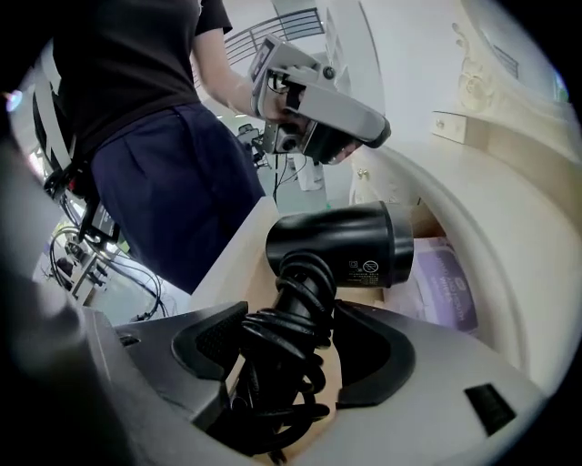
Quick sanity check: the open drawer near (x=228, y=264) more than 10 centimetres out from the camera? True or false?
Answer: True
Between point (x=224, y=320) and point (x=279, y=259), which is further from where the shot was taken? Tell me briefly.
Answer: Farther: point (x=279, y=259)
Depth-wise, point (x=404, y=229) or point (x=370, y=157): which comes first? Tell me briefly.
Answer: point (x=404, y=229)
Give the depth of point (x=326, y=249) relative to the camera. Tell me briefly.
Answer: Around 10.9 centimetres.
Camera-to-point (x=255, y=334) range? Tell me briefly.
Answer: Approximately 7.3 centimetres.
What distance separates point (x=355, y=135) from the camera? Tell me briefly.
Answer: Looks like 9.1 centimetres.
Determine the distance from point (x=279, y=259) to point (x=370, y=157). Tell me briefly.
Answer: I'd say 32.5 centimetres.
